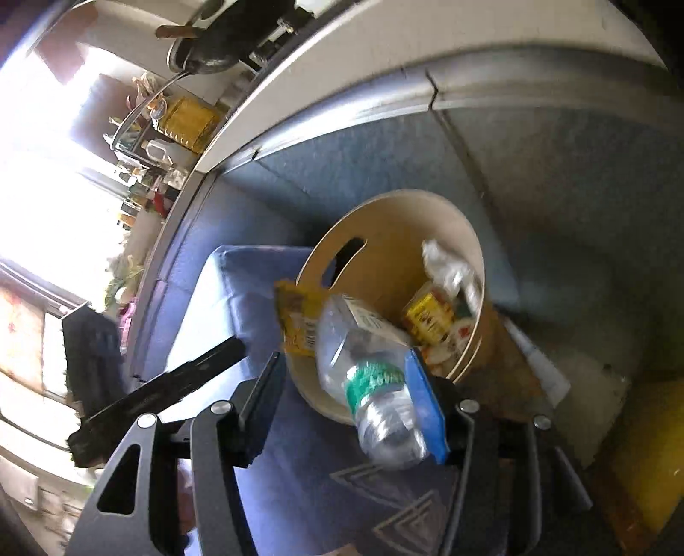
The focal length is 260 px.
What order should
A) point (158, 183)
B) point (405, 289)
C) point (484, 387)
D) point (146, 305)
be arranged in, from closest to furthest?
1. point (484, 387)
2. point (405, 289)
3. point (146, 305)
4. point (158, 183)

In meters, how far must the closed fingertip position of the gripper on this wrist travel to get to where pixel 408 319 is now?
0.193

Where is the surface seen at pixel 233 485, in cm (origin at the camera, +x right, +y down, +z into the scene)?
(-2.7, 4.7, 4.7)

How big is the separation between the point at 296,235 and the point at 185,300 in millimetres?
454

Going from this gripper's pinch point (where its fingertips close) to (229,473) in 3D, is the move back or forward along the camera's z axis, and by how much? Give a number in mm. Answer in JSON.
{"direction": "back", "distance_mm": 79}

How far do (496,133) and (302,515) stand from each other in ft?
0.965

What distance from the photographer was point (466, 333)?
0.266 metres

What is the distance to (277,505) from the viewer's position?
14.7 cm

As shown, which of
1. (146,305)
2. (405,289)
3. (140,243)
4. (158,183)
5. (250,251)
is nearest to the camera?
(405,289)

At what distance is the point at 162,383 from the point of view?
0.132 meters

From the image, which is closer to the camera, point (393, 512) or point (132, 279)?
point (393, 512)

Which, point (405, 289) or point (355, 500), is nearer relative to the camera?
point (355, 500)

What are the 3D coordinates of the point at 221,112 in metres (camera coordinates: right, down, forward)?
(-0.474, -0.691, 0.754)

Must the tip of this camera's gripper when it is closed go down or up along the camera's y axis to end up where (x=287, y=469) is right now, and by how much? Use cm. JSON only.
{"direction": "down", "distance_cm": 9.7}

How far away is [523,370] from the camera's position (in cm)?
27.4

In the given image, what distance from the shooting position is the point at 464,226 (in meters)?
0.184

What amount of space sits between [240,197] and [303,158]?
1.731 ft

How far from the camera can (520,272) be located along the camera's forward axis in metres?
0.301

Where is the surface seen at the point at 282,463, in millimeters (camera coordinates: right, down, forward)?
(-48, 130, 165)

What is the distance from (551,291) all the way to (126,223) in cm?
155.6

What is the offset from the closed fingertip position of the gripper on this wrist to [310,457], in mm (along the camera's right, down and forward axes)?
(-29, 97, 51)

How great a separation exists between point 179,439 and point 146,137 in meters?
1.242

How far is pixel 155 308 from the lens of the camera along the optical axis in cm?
69.9

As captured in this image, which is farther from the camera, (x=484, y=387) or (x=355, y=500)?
(x=484, y=387)

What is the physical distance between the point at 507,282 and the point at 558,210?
9.02 inches

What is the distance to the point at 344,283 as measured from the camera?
32.5 cm

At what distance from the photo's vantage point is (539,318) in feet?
1.348
